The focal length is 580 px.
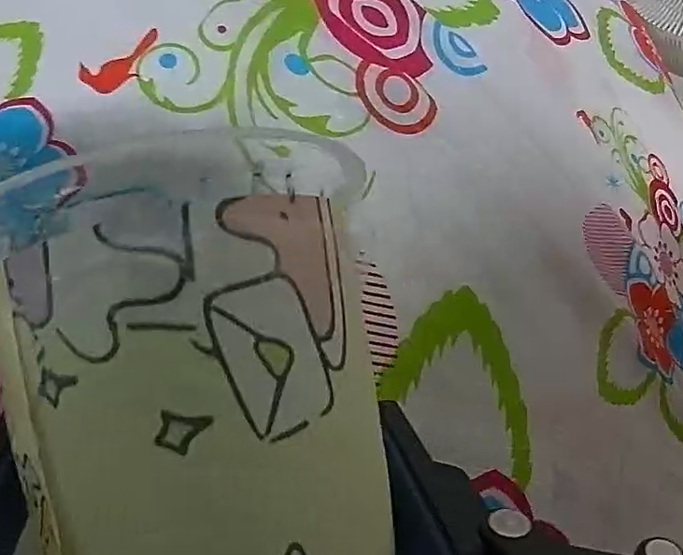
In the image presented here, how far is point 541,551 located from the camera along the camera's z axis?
7.7 cm

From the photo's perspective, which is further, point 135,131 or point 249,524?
point 135,131

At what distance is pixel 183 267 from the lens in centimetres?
7.8

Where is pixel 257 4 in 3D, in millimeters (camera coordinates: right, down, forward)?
(-26, -95, 184)

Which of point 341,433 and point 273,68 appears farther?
point 273,68

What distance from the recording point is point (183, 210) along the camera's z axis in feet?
0.262

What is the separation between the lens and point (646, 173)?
0.253 m

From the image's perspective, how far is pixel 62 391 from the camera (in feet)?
0.239

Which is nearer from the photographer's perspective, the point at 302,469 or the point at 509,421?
the point at 302,469

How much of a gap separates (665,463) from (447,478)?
16.1cm

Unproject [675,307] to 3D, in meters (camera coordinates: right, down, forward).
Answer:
(0.154, 0.015, 0.229)

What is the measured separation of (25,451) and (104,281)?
30 mm

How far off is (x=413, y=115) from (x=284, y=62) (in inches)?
1.89

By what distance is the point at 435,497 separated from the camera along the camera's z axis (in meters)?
0.089

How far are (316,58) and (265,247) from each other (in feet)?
0.402

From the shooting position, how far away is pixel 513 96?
8.79 inches

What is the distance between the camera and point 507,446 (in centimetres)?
16.6
